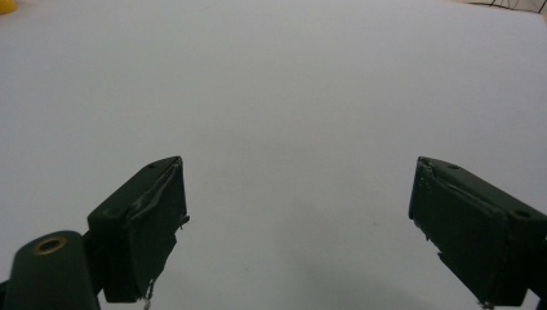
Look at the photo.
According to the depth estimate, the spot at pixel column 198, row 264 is 5.7 in from the camera.
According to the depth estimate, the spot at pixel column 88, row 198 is 6.7 in from the camera.
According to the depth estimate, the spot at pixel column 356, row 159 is 7.4 in from the camera.
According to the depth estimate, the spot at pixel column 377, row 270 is 5.6 in from the camera.
